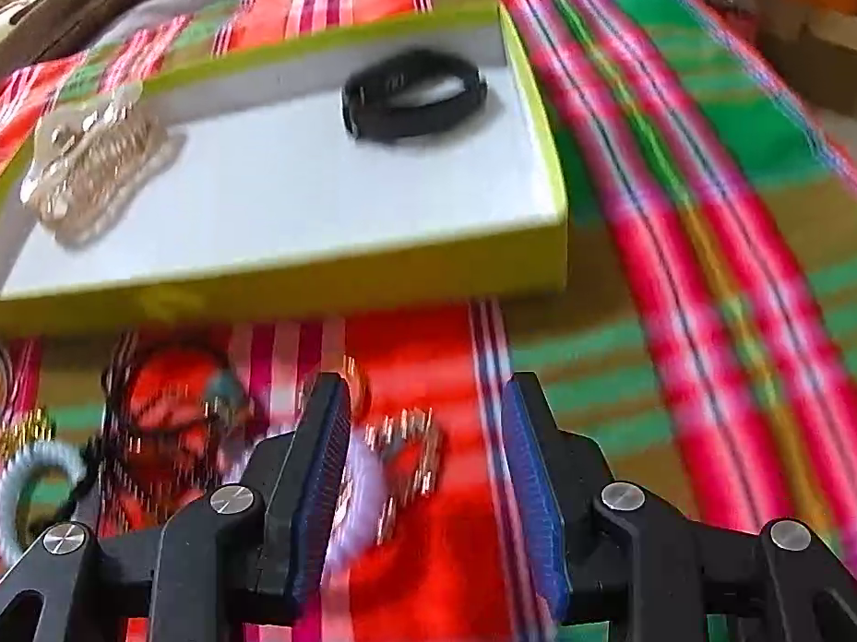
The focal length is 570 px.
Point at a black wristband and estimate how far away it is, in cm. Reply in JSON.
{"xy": [376, 113], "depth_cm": 23.2}
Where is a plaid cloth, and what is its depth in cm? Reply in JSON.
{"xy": [750, 338], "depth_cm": 15.6}
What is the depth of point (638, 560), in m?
0.063
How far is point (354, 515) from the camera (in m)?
0.127
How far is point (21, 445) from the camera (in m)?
0.170
